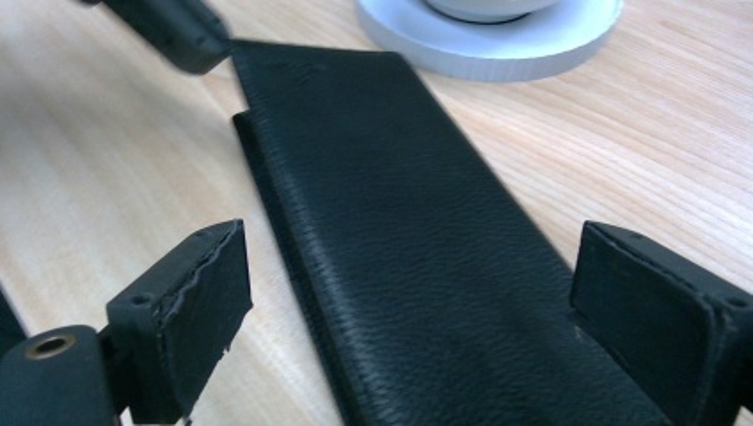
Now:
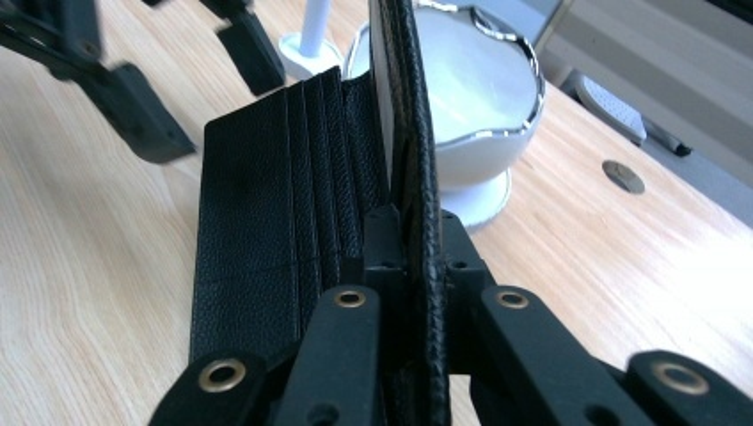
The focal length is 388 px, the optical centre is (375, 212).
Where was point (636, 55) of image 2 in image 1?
out of view
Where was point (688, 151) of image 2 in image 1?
out of view
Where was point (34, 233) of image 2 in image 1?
[93, 167]
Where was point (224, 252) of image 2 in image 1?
[285, 123]
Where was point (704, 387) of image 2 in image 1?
on the gripper
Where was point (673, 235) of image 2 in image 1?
out of view
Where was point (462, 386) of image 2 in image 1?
hidden
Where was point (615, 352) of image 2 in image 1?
out of view
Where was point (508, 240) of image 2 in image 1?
[633, 59]
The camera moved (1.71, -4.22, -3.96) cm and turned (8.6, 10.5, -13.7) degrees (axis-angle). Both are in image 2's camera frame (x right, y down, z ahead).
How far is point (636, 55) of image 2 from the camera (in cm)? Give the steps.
Match in image 1: out of view, so can't triangulate
Depth by eye ~ 116.8 cm
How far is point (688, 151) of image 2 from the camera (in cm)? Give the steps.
Match in image 1: out of view, so can't triangulate
Depth by eye ~ 167.9 cm
